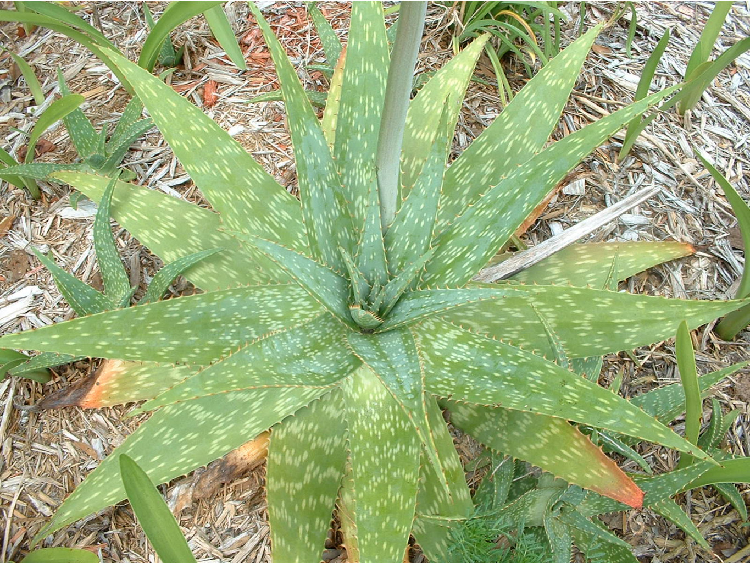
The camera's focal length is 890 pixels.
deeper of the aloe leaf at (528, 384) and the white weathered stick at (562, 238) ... The white weathered stick.
